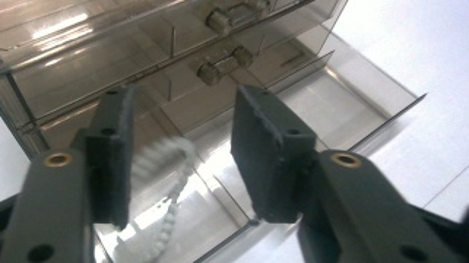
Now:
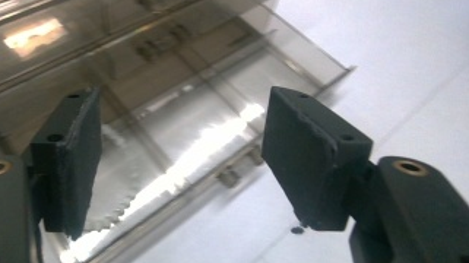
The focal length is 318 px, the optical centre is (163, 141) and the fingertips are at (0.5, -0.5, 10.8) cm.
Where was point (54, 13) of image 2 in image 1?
[123, 37]
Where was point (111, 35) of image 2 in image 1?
[174, 58]
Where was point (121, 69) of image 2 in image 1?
[178, 91]
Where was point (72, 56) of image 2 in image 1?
[133, 79]
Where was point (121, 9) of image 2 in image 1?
[187, 32]
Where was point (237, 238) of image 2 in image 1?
out of view
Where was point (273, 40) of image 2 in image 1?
[330, 61]
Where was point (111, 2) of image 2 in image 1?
[178, 24]
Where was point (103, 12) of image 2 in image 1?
[168, 35]
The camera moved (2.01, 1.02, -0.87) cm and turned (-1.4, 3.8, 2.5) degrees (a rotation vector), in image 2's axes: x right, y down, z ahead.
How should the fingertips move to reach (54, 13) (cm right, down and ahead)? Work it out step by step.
Same point in image 1: (123, 37)
Lens distortion: small
Corrected for the turn = (123, 37) rotated by (1.4, -3.8, -2.5) degrees = (96, 29)
Disparity in x = 96 - 54 = 42 px
Pixels from centre = 96 - 163 = -67 px
Depth = (focal length * move right - pixels from centre * move ahead) / disparity = (318 * 2.01 - (-67) * (-0.87)) / 42 = (639.18 - 58.29) / 42 = 580.89 / 42 = 13.8 cm
Right of the camera = (x - centre x) * depth / focal length = (54 - 163) * 13.8 / 318 = -4.7 cm
Down from the camera = (y - centre y) * depth / focal length = (13 - 141) * 13.8 / 318 = -5.6 cm
From the fingertips = (right, down, depth) - fingertips = (-4.7, -5.6, 13.8) - (0.5, -0.5, 10.8) = (-5.2, -5.1, 3.0) cm
If I closed now, would that point be between the fingertips? no
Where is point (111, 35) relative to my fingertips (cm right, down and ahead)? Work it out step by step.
Same point in image 1: (174, 58)
Lens distortion: small
Corrected for the turn = (174, 58) rotated by (1.4, -3.8, -2.5) degrees = (149, 50)
Disparity in x = 149 - 111 = 38 px
Pixels from centre = 149 - 163 = -14 px
Depth = (focal length * move right - pixels from centre * move ahead) / disparity = (318 * 2.01 - (-14) * (-0.87)) / 38 = (639.18 - 12.18) / 38 = 627 / 38 = 16.5 cm
Right of the camera = (x - centre x) * depth / focal length = (111 - 163) * 16.5 / 318 = -2.7 cm
Down from the camera = (y - centre y) * depth / focal length = (35 - 141) * 16.5 / 318 = -5.5 cm
From the fingertips = (right, down, depth) - fingertips = (-2.7, -5.5, 16.5) - (0.5, -0.5, 10.8) = (-3.2, -5.0, 5.7) cm
If I closed now, would that point be between the fingertips? no
